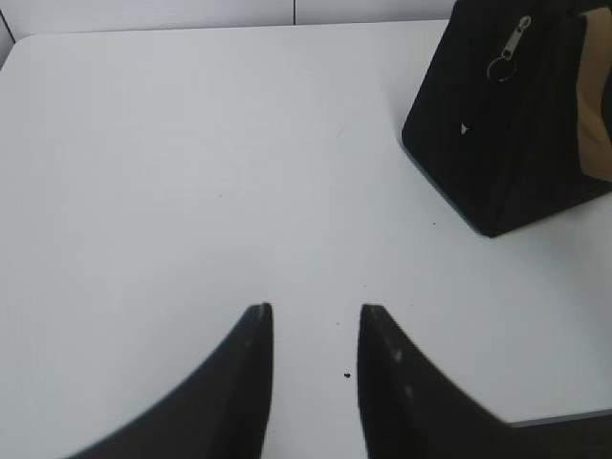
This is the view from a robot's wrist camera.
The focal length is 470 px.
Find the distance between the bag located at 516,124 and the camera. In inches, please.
13.9 inches
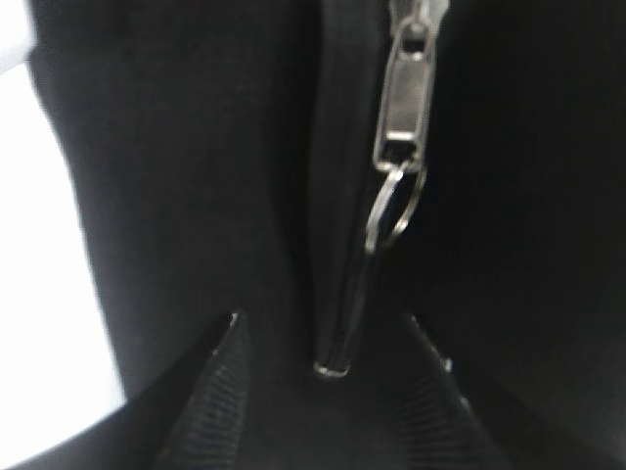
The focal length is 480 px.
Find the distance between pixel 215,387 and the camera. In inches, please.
3.5 inches
